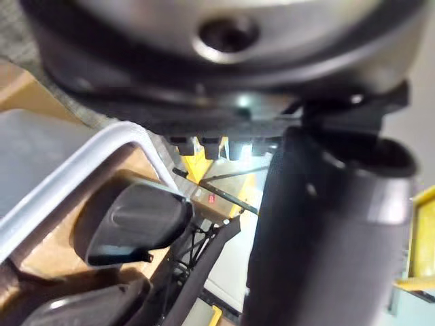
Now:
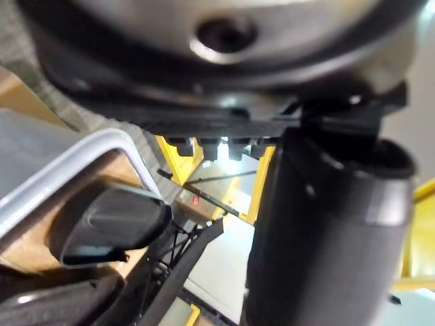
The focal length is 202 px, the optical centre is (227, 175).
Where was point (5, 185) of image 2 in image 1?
[22, 186]
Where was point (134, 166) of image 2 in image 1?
[151, 161]
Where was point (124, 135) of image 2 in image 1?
[138, 128]
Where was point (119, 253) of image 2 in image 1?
[142, 253]
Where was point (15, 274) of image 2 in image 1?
[38, 281]
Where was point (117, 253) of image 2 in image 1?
[140, 253]
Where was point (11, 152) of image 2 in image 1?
[26, 153]
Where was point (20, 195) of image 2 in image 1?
[37, 196]
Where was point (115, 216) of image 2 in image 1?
[137, 215]
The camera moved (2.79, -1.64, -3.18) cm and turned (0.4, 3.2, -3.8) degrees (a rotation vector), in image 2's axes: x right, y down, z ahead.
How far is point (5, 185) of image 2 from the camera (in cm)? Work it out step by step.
Same point in image 1: (22, 186)
Lens distortion: too large to triangulate
Estimated depth ≈ 28.8 cm
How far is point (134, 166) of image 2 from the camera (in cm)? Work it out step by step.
Same point in image 1: (151, 161)
Lens distortion: small
Corrected for the turn = (151, 161) rotated by (-0.4, -3.2, 3.8) degrees = (139, 157)
Parallax in y = 157 − 166 = -9 px, too small to triangulate
Estimated depth ≈ 43.9 cm
